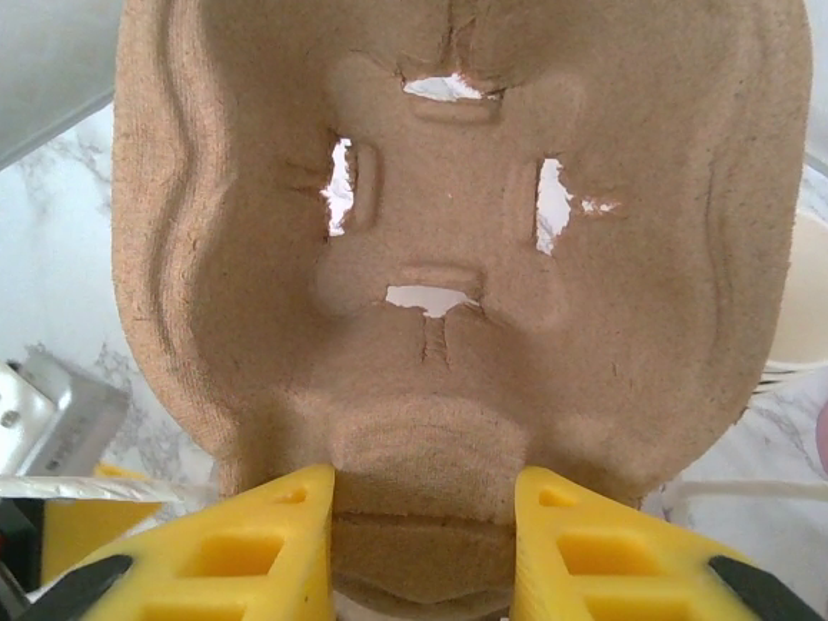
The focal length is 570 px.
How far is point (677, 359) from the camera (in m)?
0.091
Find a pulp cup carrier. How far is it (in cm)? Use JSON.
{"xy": [461, 222], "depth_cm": 11.6}
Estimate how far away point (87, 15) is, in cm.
52.2
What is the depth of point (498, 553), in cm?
8.5
